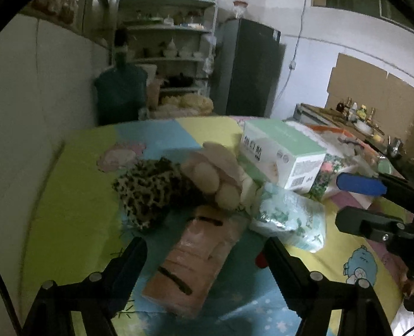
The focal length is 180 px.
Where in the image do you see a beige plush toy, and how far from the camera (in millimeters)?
[214, 175], 147 millimeters

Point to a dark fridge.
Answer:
(250, 71)

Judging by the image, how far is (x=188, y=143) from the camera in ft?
0.952

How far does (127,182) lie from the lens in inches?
6.63

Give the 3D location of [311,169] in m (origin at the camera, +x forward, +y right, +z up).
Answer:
(0.185, 0.119, 0.001)

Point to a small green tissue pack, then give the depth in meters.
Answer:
[292,220], 0.142 meters

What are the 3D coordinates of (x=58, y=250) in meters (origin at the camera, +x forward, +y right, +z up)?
(0.115, -0.141, -0.071)

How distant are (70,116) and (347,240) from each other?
1.946 ft

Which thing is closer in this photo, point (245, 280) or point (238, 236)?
point (245, 280)

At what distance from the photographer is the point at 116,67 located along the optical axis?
2.284ft

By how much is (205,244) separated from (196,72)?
2.229 m

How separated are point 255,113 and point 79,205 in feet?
7.521

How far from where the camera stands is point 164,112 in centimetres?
91.1

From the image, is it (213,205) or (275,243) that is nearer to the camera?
(275,243)

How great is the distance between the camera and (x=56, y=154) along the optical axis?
0.826 feet

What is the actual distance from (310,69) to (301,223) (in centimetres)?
212.1

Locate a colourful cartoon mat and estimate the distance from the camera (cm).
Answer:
(69, 190), 18.0 cm

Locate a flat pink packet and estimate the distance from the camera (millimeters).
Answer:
(200,255), 116 millimeters

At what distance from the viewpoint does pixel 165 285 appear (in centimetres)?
9.5

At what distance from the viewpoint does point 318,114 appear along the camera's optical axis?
3.652 feet

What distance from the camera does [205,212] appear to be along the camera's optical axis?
0.491ft

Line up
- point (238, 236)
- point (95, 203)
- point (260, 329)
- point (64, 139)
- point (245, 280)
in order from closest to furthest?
point (260, 329)
point (245, 280)
point (238, 236)
point (95, 203)
point (64, 139)

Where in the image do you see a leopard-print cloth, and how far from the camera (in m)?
(152,190), 0.153 m
